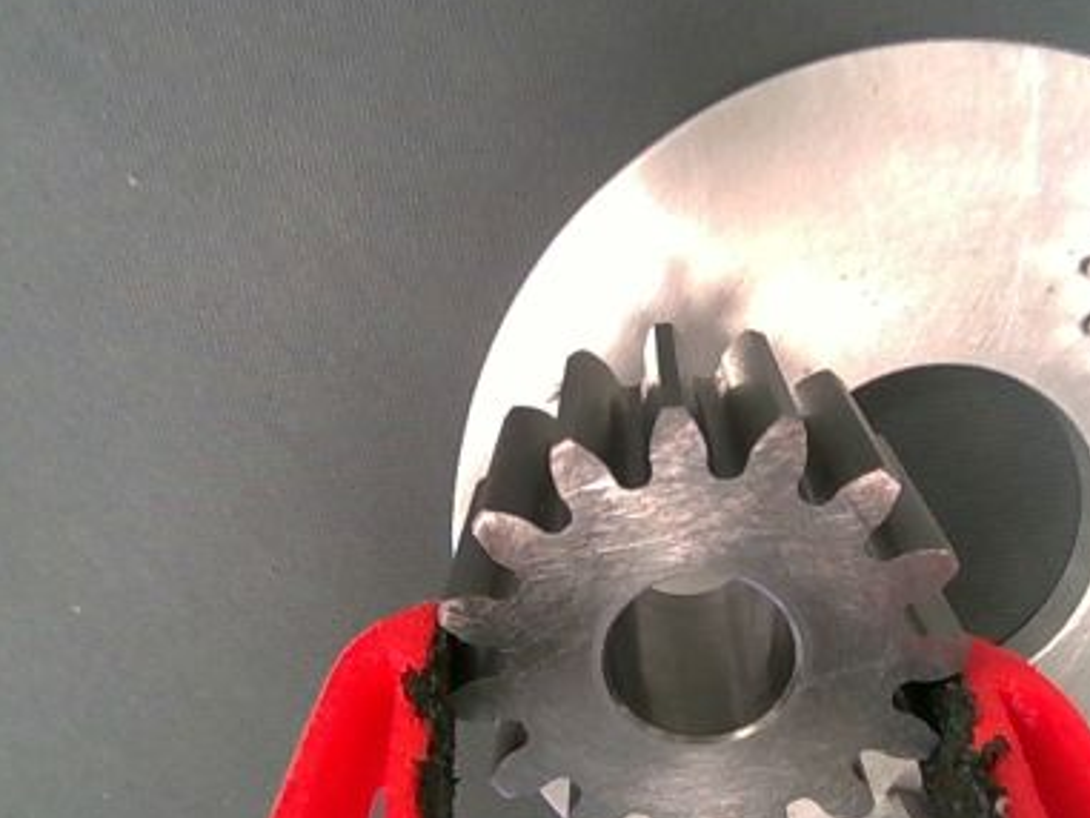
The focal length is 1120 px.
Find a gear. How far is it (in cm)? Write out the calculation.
Pixel: (639, 562)
Edges: (469, 529), (948, 674)
Size in the image = √((948 − 469)² + (674 − 529)²) = 500 px
Real size ≈ 3.9 cm
Distance from the camera = focal length × real size ÷ size in the image = 1120 × 3.9 ÷ 500 = 8.7 cm
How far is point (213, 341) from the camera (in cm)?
15.0
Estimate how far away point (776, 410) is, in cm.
8.2
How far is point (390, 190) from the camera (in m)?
0.146
